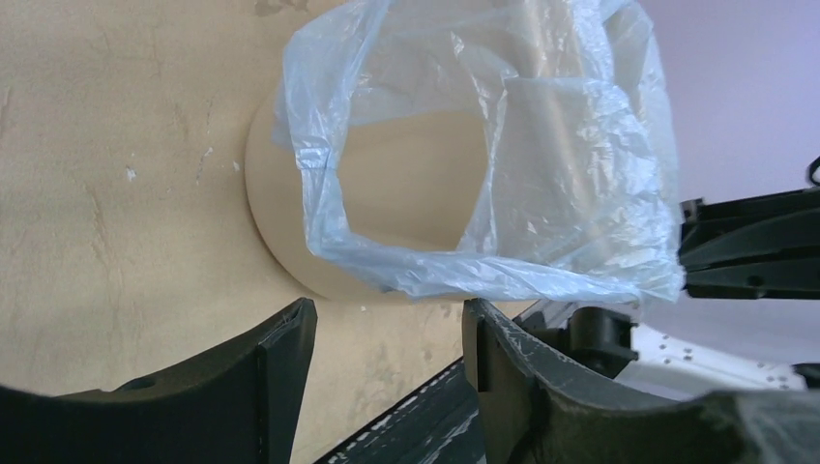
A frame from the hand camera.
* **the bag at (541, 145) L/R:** Right
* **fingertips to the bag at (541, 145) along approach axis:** 50 mm
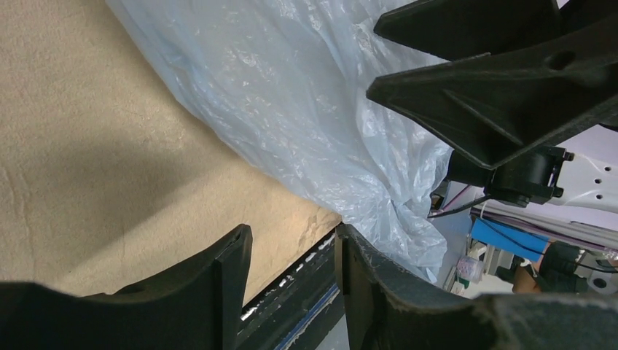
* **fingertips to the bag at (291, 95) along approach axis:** 93 mm
